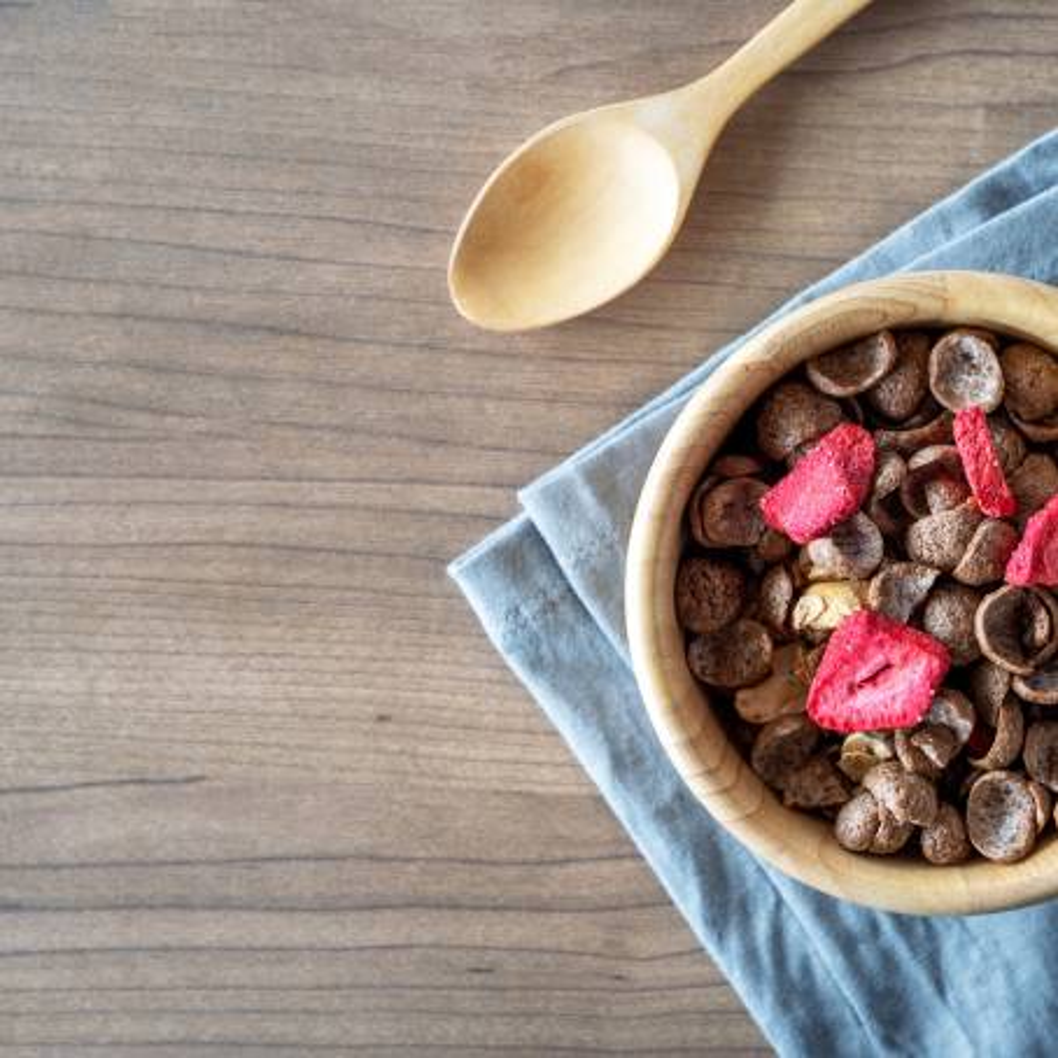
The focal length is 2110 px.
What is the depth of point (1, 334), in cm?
49.6
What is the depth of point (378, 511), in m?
0.490
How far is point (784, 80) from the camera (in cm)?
48.5
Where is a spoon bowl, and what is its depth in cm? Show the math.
Position in the image: (565, 224)
Edges: (460, 311), (662, 145)
Size in the image = √((662 - 460)² + (311 - 145)²) = 261 px
Actual size ≈ 6.0 cm
Distance = focal length × actual size / size in the image = 2110 × 6.0 / 261 = 48.5 cm
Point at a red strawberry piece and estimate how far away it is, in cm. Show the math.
Position in the image: (877, 674)
Edges: (809, 704), (942, 644)
Size in the image = √((942 - 809)² + (704 - 644)²) = 146 px
Actual size ≈ 2.9 cm
Distance = focal length × actual size / size in the image = 2110 × 2.9 / 146 = 41.9 cm
